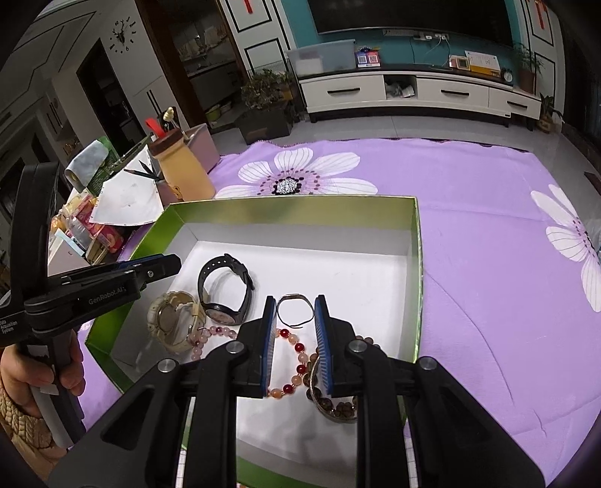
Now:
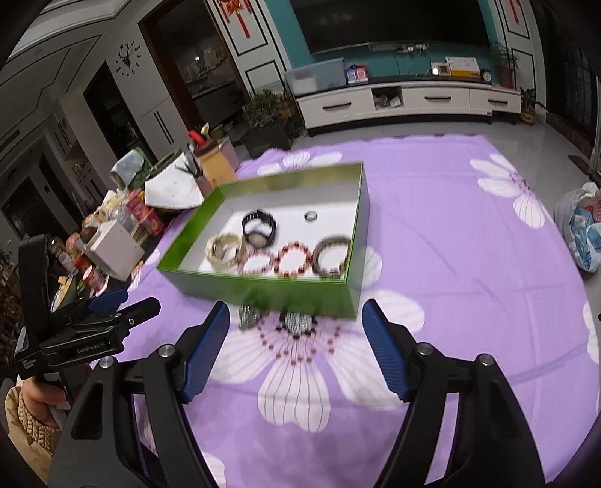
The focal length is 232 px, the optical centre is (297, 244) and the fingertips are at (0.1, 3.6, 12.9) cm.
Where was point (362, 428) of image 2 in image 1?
out of view
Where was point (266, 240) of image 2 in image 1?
[233, 316]
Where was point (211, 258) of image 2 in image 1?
[154, 335]
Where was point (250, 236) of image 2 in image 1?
[209, 310]
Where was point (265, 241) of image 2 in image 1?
[233, 318]
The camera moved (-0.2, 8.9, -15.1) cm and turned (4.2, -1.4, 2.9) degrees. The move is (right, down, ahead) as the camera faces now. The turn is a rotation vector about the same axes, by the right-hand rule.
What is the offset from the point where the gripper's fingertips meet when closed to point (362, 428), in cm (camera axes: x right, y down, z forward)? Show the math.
Same point in image 1: out of view, so can't triangulate
Depth by eye ≈ 15.0 cm
Right of the camera ≈ 5.8 cm
Down from the camera ≈ 16.3 cm
From the fingertips = (right, down, depth) − fingertips = (5.8, 16.3, 15.0) − (0.1, 3.6, 12.9) = (5.7, 12.7, 2.1) cm
Would closing now pinch that exact spot? no
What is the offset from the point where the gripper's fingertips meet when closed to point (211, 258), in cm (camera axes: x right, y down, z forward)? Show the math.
Same point in image 1: (154, 335)
Lens distortion: too large to triangulate
Depth by eye ≈ 33.1 cm
Right of the camera ≈ -12.9 cm
Down from the camera ≈ 2.1 cm
From the fingertips = (right, down, depth) − fingertips = (-12.9, 2.1, 33.1) − (0.1, 3.6, 12.9) = (-13.0, -1.5, 20.2) cm
Would closing now pinch that exact spot? no
